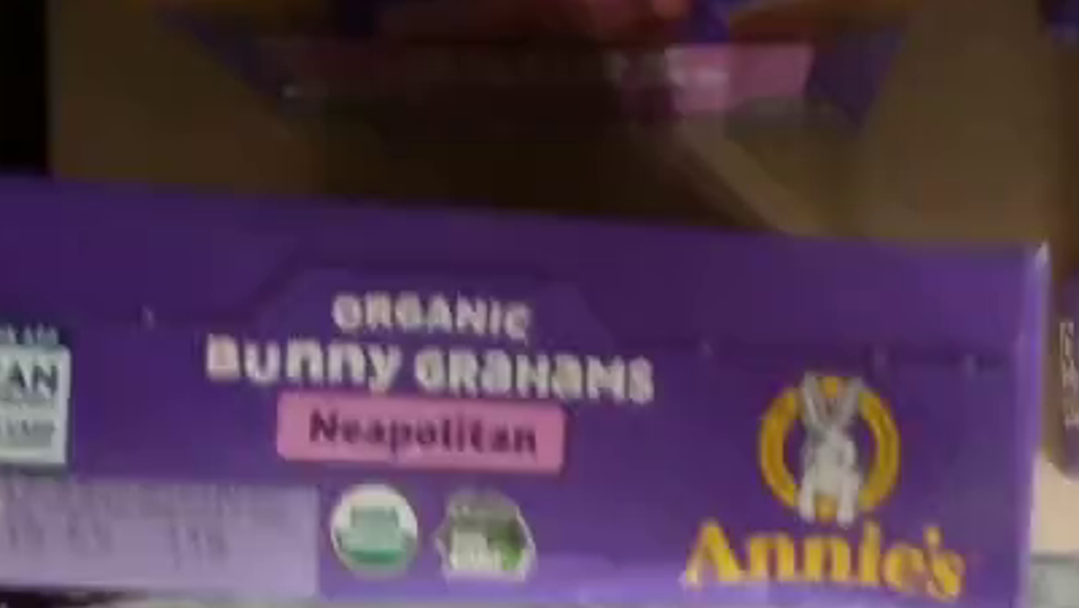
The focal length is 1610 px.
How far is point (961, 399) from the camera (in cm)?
18.0
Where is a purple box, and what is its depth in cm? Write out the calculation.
Position in the image: (119, 391)
Edges: (424, 601), (448, 214)
Size in pixels = √((448 − 424)² + (601 − 214)²) = 388 px
Physical size ≈ 4.3 cm
Distance = focal length × physical size / size in pixels = 1610 × 4.3 / 388 = 17.8 cm
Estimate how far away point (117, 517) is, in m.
0.179
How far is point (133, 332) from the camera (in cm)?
18.0
